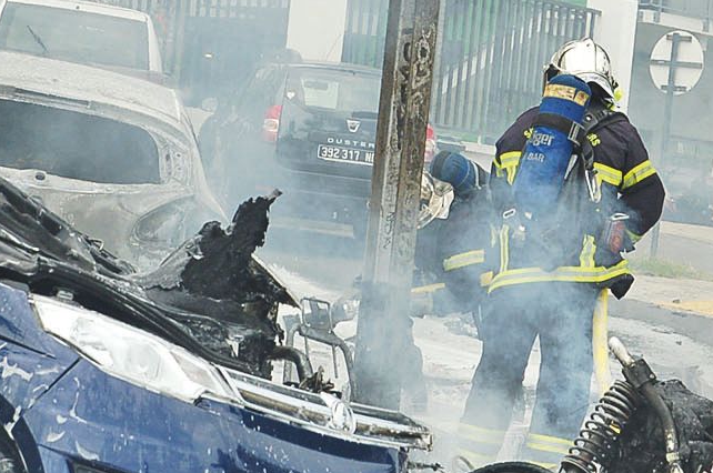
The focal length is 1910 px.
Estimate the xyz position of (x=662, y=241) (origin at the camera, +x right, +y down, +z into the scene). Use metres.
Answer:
(3.70, 0.06, 22.95)

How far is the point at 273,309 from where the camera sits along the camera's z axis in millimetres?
5806

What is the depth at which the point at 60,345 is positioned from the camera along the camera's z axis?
15.4 feet

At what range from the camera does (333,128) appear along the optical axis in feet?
51.0

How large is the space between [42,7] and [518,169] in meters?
9.05

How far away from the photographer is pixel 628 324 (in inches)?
587

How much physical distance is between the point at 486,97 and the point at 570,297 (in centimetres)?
1624

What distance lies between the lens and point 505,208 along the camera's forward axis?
7.50 meters

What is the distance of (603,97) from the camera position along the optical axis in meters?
7.62

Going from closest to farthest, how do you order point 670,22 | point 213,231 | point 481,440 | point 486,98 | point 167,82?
1. point 213,231
2. point 481,440
3. point 167,82
4. point 486,98
5. point 670,22

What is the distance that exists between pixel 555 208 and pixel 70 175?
266 cm

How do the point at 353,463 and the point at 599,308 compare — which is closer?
the point at 353,463

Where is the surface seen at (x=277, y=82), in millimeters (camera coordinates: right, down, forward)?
(-676, -1316, 16389)

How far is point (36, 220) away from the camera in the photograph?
592cm

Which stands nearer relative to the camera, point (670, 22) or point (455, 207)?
point (455, 207)

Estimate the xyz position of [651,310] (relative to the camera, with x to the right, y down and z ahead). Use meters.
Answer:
(2.51, 0.63, 16.15)

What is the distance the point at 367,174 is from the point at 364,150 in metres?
0.21

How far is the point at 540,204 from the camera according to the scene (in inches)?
292

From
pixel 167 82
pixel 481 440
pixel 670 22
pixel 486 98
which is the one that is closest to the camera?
pixel 481 440

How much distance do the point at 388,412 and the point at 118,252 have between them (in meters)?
3.73

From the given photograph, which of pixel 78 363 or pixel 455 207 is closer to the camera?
pixel 78 363

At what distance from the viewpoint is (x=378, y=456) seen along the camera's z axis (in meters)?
5.13

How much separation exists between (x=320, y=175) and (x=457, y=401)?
5.06 metres
